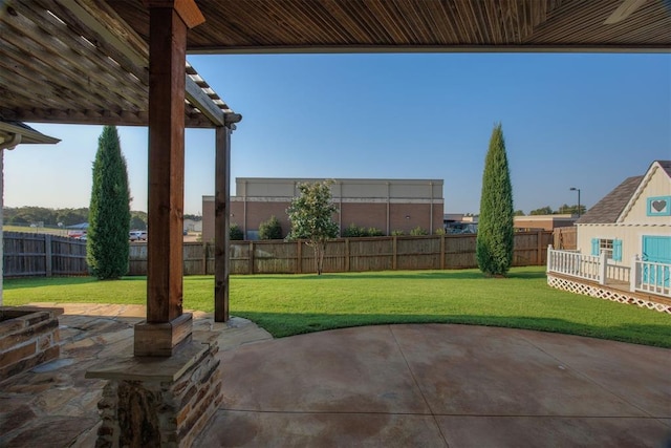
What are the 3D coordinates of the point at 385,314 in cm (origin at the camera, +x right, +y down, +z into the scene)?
(84, 153, 530)

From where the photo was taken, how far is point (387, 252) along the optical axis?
13.7 meters

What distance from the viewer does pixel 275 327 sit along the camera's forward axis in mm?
4492

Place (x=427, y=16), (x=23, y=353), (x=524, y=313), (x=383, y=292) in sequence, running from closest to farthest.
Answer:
(x=427, y=16)
(x=23, y=353)
(x=524, y=313)
(x=383, y=292)

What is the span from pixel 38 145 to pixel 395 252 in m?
11.7

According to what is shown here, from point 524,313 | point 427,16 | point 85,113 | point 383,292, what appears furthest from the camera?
point 383,292

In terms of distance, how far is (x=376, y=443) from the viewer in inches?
81.4

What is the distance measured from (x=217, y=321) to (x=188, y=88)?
126 inches

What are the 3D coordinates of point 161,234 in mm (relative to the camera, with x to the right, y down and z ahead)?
(-1071, 65, 1935)

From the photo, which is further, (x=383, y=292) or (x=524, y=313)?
(x=383, y=292)

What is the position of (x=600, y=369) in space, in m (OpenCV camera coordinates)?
(2.73, 1.50, 3.24)

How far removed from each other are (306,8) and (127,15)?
4.95ft

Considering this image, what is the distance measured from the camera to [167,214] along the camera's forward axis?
194 cm

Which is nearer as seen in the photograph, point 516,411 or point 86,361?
point 516,411

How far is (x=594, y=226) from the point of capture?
32.8 feet

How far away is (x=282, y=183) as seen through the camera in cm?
2227

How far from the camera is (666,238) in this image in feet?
25.7

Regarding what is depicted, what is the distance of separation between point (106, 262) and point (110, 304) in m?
5.50

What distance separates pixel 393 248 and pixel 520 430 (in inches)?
456

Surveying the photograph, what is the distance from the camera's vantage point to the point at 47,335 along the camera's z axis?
3256 millimetres

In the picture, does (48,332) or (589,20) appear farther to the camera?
(48,332)

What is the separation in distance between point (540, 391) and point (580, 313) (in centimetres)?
391

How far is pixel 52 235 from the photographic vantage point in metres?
11.3
